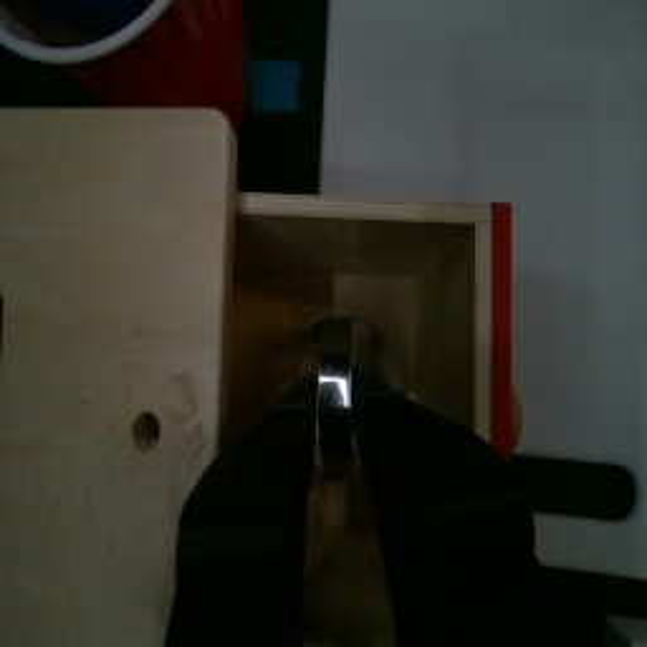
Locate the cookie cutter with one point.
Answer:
(332,380)

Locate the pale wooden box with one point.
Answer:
(112, 279)

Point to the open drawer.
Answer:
[405,266]

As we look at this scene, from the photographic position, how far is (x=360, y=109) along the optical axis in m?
0.214

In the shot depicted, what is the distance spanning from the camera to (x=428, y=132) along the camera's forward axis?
8.35 inches

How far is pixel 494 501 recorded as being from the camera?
72mm

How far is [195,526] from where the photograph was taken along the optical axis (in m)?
0.071
